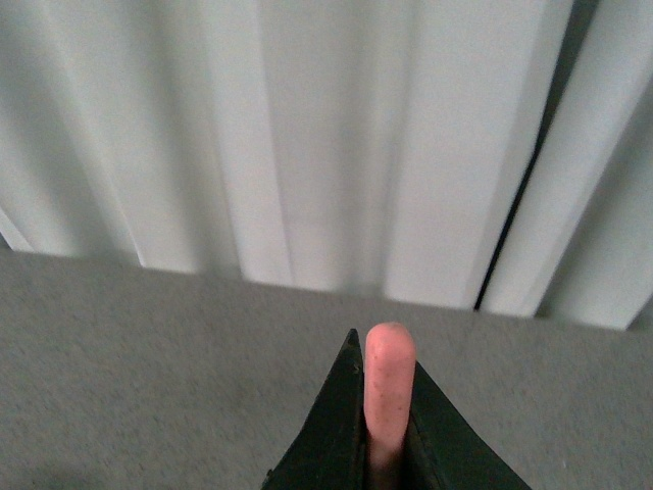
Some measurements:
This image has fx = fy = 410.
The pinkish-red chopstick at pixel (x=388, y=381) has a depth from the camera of 68 mm.
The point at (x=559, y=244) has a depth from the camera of 427 mm.
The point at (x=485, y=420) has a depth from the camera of 393 mm.
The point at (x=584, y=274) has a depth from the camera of 482 mm.
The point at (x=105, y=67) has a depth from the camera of 377 mm.
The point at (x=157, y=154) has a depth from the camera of 441 mm.
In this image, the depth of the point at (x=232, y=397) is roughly 408 mm.
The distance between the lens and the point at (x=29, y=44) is 422 mm.
